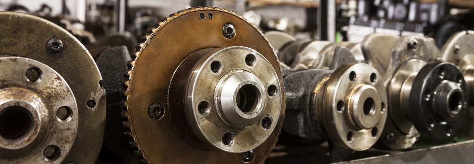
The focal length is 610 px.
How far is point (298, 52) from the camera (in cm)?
100.3
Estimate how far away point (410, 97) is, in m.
0.82
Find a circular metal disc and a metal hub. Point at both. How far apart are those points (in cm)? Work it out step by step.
Circular metal disc: at (346, 101), depth ≈ 74.5 cm
Metal hub: at (231, 98), depth ≈ 61.2 cm
Gap across the image ≈ 14.1 cm
Depth gap = 74.5 − 61.2 = 13.3 cm
Straight-line distance = √(gap across the image² + depth gap²) = √(14.1² + 13.3²) = 19.4 cm
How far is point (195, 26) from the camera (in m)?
0.66
